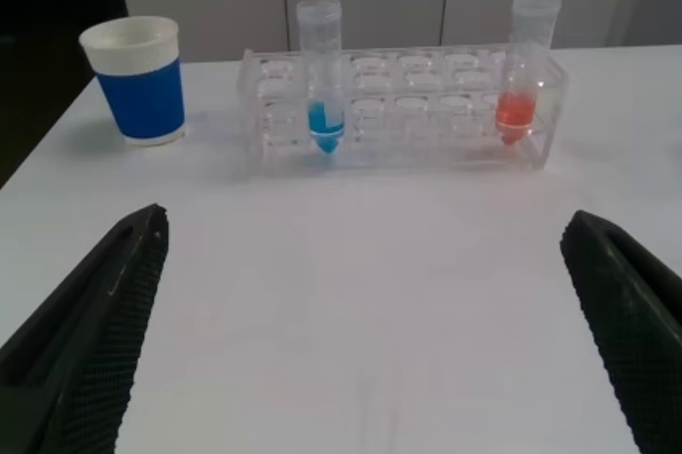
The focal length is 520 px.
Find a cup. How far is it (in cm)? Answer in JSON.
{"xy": [153, 106], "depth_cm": 43.9}
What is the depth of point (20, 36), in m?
2.885
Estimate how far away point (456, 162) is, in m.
0.419
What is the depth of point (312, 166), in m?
0.424
